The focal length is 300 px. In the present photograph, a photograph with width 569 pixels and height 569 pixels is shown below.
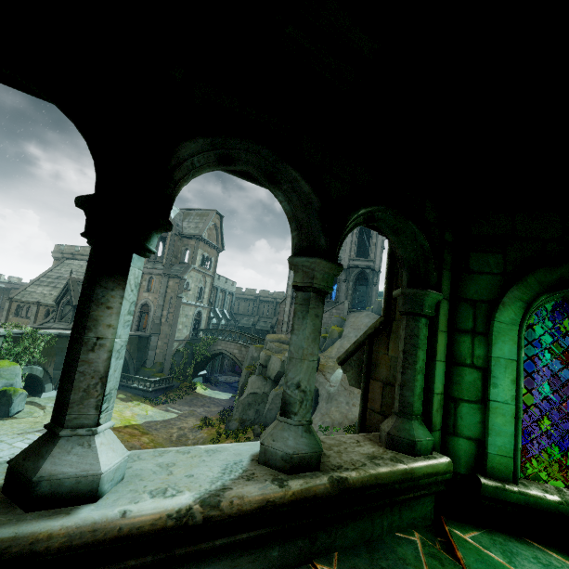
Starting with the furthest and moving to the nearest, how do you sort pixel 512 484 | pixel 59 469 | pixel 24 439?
pixel 24 439 > pixel 512 484 > pixel 59 469

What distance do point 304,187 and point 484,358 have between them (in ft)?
8.15

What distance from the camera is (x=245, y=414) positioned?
2426cm

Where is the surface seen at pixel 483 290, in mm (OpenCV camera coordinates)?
(2066, 70, 3090)

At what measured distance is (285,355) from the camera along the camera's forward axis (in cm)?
2381

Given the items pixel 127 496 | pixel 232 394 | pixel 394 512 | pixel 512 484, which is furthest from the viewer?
pixel 232 394

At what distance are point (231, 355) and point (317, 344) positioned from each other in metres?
35.7

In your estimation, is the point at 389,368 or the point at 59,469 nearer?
the point at 59,469

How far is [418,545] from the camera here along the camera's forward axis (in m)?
2.38

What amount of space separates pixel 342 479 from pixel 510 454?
187 cm

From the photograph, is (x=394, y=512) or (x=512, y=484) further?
(x=512, y=484)

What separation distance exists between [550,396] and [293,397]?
1099 centimetres

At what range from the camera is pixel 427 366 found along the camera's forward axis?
300cm

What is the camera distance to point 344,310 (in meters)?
34.1

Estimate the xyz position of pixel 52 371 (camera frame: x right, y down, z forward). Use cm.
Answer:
(-1870, 705, 2383)

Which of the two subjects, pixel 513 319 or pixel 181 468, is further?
pixel 513 319

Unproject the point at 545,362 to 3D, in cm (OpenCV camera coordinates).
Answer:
(839, 251, 954)

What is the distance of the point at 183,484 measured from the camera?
1708 millimetres

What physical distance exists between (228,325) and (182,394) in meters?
20.0

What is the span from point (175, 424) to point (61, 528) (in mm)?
26992

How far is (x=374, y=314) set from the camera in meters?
31.9

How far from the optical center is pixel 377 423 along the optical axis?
3271 mm

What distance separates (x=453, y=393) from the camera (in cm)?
299
